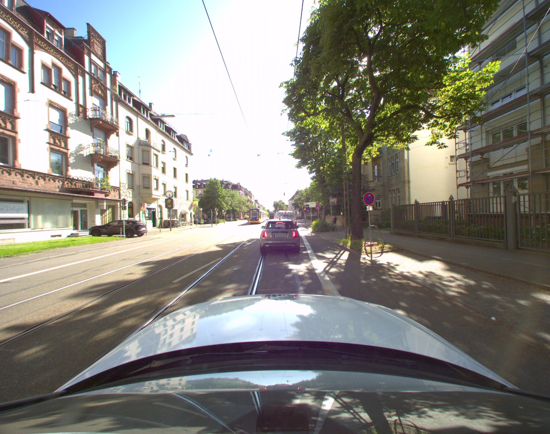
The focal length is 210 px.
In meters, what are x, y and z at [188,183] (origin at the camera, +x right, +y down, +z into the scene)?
(-18.60, -6.52, 42.21)

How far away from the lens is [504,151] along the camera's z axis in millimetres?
13007

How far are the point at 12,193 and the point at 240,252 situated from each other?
56.1 feet

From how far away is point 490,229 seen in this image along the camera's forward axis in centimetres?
863

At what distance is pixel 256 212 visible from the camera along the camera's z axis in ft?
150

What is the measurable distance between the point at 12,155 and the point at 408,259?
79.9ft

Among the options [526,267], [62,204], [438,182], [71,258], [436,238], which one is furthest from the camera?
[438,182]

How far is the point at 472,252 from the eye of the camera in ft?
23.4

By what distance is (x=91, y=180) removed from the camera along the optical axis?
19.7m

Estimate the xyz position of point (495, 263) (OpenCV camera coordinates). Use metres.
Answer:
(5.95, 1.30, 5.64)

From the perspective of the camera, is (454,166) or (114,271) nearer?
(114,271)

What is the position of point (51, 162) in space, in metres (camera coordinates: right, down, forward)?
(-18.18, -4.25, 16.44)

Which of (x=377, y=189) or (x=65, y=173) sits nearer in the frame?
(x=65, y=173)

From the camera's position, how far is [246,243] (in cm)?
1210

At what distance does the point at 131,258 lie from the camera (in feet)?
26.9

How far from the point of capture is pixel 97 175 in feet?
75.9

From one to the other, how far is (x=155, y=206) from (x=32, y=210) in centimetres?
1527

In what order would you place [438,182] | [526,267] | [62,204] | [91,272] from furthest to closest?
1. [438,182]
2. [62,204]
3. [91,272]
4. [526,267]

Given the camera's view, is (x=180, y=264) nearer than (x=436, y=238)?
Yes

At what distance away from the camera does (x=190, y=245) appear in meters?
11.9

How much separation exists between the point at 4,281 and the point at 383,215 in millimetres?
30002

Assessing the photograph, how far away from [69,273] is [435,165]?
29.4 meters

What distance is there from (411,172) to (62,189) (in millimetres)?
32938
